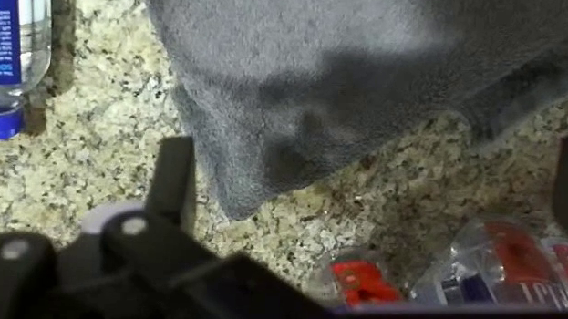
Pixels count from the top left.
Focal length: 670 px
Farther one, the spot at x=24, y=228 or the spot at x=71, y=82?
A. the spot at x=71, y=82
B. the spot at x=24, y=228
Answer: B.
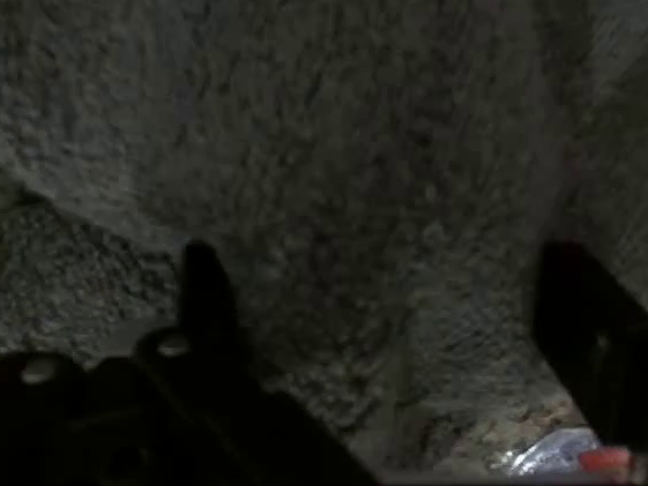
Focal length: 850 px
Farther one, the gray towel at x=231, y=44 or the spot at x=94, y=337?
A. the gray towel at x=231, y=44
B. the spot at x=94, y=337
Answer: B.
